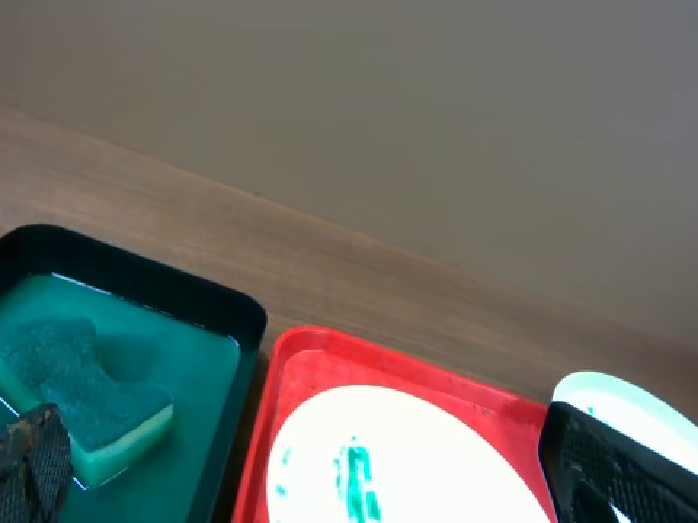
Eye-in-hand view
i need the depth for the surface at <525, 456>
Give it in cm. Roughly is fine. around 38 centimetres
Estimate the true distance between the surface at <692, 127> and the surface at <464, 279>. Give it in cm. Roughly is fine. around 32 centimetres
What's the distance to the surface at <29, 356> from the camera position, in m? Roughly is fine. around 0.24 metres
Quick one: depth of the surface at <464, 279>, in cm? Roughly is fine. around 64 centimetres
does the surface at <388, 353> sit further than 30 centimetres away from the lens yes
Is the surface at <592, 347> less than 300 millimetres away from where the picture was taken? no
